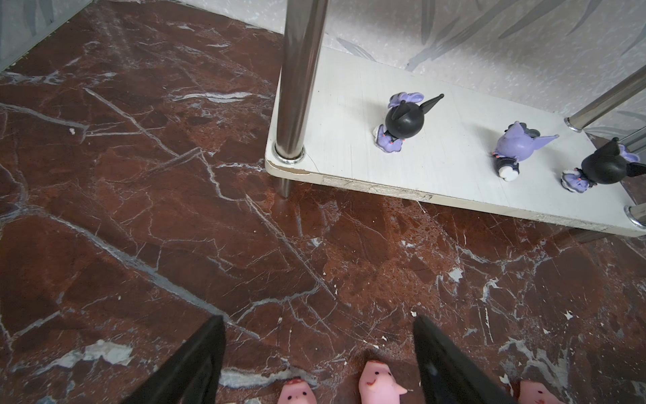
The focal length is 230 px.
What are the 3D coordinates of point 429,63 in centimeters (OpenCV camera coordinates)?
(22.6, -26.6, 47.0)

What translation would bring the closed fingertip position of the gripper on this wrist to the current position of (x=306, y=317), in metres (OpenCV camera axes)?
(-0.014, 0.051, 0.116)

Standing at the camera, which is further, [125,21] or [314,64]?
[125,21]

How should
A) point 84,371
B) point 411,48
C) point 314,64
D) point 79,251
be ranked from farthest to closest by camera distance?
point 411,48, point 79,251, point 84,371, point 314,64

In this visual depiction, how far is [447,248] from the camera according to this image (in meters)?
0.285

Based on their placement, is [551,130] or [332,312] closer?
[332,312]

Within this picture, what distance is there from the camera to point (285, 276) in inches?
8.78

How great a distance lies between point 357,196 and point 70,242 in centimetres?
28.0

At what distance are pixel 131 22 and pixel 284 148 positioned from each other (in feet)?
1.149

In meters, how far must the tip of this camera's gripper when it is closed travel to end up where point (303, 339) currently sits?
0.127

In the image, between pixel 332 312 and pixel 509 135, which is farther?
pixel 509 135

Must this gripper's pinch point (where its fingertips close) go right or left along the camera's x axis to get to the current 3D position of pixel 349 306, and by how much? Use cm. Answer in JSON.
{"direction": "right", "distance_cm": 2.8}

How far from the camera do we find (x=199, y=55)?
0.335 meters

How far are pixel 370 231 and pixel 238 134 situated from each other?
0.198 metres

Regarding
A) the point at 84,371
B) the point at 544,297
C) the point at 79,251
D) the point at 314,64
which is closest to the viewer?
the point at 314,64

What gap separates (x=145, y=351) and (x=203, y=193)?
0.134 metres

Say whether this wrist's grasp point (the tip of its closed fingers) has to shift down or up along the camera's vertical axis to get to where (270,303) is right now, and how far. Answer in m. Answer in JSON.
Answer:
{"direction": "down", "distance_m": 0.039}

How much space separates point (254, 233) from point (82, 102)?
24.4 centimetres

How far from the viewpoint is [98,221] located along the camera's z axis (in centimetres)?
20.6

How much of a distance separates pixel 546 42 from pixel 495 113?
9.69 inches

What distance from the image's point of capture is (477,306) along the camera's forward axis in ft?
0.848

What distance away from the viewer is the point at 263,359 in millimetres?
189

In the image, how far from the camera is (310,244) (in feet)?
0.800

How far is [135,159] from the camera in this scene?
0.241 m

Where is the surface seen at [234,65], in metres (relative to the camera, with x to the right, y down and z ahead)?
(-0.131, -0.192, 0.344)

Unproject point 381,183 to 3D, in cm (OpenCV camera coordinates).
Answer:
(5.9, -1.5, 22.0)

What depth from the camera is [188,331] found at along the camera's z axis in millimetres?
186
